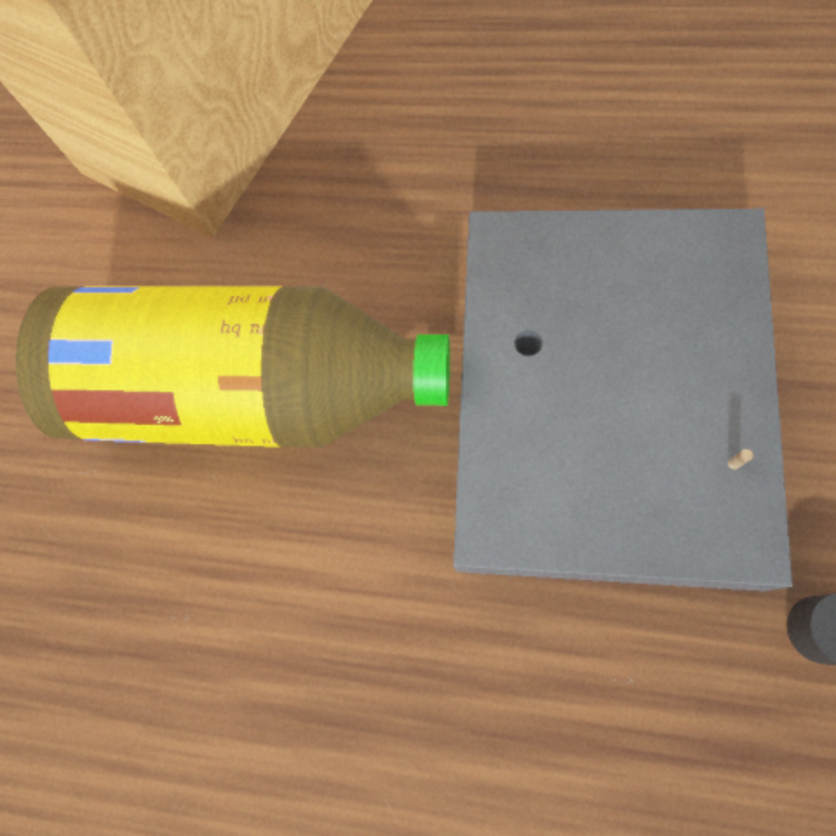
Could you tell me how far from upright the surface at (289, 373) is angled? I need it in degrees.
66
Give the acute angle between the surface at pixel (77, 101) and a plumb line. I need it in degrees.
0
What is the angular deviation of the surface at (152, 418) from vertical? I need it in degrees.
30
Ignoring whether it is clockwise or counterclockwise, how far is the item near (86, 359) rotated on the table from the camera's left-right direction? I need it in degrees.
3
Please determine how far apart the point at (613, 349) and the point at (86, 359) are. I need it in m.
0.22
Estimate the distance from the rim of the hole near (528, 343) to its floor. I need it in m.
0.02
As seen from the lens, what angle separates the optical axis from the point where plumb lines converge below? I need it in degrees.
17
